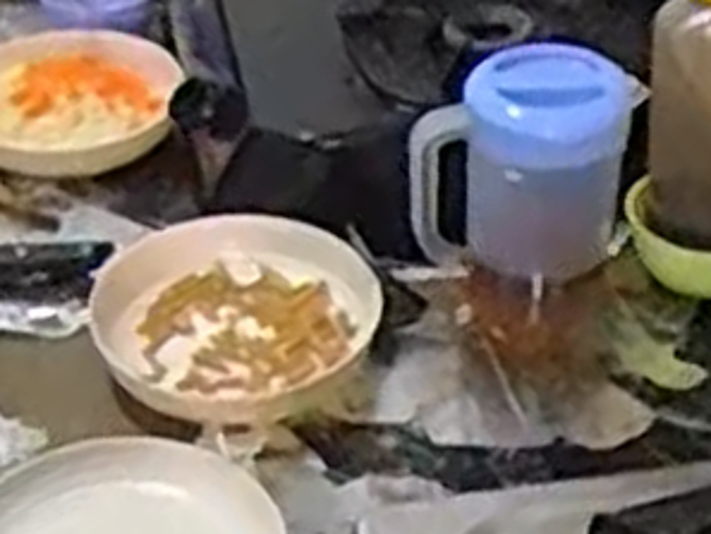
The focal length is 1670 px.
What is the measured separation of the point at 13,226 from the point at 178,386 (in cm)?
23.8

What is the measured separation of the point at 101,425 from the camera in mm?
1036

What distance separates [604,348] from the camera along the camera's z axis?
1.096 m

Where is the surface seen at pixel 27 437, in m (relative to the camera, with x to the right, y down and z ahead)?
(-0.203, 0.105, 1.019)

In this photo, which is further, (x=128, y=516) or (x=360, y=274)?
(x=360, y=274)

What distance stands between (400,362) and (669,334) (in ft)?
0.574

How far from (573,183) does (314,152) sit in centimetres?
17.7

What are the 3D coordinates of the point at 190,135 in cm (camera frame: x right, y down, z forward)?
(-12.0, -9.6, 120.9)

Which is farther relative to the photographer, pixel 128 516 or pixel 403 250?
pixel 403 250

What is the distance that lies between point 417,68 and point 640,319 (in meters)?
0.250

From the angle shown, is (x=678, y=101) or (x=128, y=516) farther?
(x=678, y=101)

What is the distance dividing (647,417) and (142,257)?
0.348 m

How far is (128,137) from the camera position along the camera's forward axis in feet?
4.065

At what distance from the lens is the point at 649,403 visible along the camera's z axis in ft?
3.484

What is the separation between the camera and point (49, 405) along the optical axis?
3.446ft

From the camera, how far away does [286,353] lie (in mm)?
1073

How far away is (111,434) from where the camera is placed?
102.4 cm

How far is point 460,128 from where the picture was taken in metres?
1.017

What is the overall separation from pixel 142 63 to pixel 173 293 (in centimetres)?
26.8

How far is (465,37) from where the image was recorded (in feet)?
3.963

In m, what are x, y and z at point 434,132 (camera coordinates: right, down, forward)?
(0.047, -0.081, 1.014)
